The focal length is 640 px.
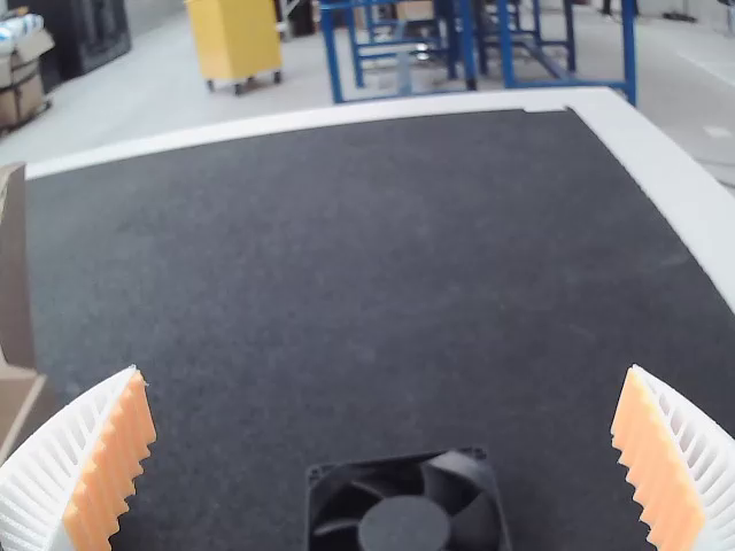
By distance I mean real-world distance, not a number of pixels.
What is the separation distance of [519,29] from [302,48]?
2306mm

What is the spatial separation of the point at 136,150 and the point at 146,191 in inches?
10.03

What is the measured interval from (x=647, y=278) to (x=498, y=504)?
0.931 ft

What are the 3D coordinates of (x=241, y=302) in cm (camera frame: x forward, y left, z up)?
(52.4, 11.3, -1.1)

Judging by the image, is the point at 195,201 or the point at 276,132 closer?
the point at 195,201

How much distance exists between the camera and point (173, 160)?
0.928 metres

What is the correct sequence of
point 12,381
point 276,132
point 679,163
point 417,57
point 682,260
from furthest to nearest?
point 417,57, point 276,132, point 679,163, point 682,260, point 12,381

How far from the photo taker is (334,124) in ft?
3.150

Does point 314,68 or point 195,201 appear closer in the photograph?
point 195,201

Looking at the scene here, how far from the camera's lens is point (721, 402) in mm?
342

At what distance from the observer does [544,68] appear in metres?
3.539

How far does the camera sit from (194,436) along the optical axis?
1.262 feet

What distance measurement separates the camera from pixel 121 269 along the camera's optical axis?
615 millimetres

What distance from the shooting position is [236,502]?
1.094 ft

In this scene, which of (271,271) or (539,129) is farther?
(539,129)

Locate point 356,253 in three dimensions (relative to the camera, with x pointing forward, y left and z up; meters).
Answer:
(0.575, 0.018, 0.033)

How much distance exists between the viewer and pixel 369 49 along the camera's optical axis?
451.0 cm

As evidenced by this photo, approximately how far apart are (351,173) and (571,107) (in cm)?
40.2

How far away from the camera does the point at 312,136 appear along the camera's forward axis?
91.7cm

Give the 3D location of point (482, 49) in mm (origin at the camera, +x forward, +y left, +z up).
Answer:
(3987, -727, 1634)

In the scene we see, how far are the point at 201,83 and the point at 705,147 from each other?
3986 mm

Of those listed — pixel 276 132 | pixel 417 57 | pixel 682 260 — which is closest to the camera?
pixel 682 260

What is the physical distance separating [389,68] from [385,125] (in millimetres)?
3719
